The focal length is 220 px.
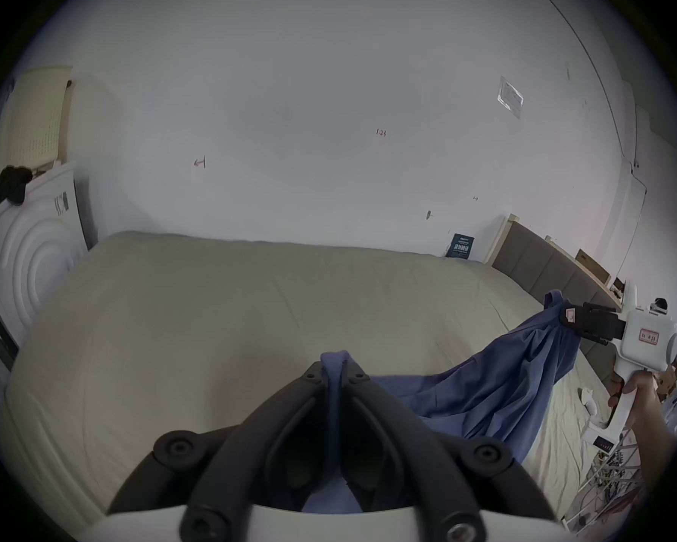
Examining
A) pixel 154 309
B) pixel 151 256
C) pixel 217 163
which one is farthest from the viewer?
pixel 217 163

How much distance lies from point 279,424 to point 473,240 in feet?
4.34

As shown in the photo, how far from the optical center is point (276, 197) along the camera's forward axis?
29.19 inches

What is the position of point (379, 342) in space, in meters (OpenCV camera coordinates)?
(0.092, 0.159, 0.457)

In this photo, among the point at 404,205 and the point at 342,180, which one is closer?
the point at 342,180

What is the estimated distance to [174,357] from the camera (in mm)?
299

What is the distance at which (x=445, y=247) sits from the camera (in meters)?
1.06

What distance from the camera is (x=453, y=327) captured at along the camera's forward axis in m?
0.55

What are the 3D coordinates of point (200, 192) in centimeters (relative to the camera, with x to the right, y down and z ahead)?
(-50.7, -29.1, 65.5)

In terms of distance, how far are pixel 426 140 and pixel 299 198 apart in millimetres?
567

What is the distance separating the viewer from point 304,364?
1.219ft

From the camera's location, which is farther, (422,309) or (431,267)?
(431,267)

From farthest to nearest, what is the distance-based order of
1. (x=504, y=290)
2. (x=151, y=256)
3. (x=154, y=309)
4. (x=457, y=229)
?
(x=457, y=229)
(x=504, y=290)
(x=151, y=256)
(x=154, y=309)

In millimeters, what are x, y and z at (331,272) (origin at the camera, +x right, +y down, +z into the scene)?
(-20, 5, 664)

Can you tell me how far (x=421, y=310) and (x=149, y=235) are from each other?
0.99 meters

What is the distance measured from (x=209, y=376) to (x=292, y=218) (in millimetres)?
634

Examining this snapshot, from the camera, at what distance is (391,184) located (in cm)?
81.1

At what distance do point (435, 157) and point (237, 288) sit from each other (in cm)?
89.4

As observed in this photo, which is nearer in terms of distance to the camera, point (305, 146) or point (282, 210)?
point (305, 146)

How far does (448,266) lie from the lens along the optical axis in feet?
3.01

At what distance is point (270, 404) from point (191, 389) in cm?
32.7

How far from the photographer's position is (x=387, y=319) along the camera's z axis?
52.9cm

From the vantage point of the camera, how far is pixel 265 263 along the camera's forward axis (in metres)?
0.63
